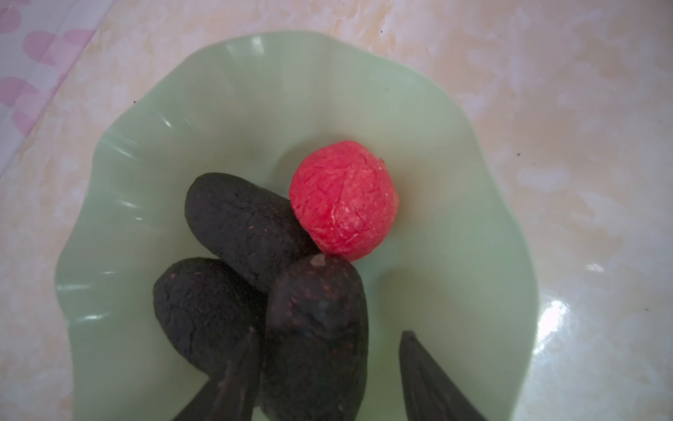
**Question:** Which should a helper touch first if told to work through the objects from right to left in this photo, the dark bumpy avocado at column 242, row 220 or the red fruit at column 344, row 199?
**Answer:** the red fruit

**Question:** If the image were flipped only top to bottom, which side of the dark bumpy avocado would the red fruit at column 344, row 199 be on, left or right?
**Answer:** right

